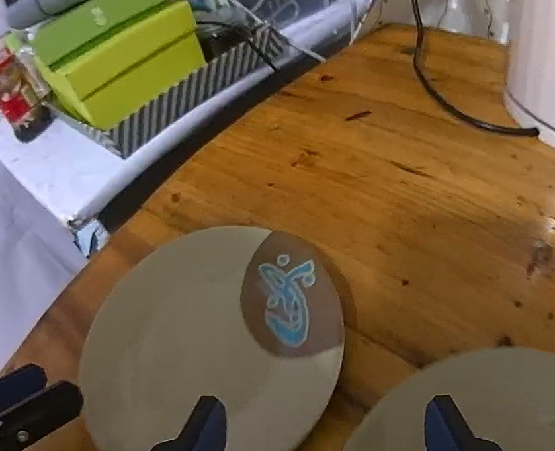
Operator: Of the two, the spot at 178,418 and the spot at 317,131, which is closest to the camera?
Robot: The spot at 178,418
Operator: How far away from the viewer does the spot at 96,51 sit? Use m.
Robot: 0.349 m
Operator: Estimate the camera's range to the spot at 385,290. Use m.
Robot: 0.207 m
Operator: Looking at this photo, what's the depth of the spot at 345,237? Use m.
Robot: 0.238 m
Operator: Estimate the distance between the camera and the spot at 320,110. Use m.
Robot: 0.340 m
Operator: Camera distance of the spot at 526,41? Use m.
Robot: 0.233 m
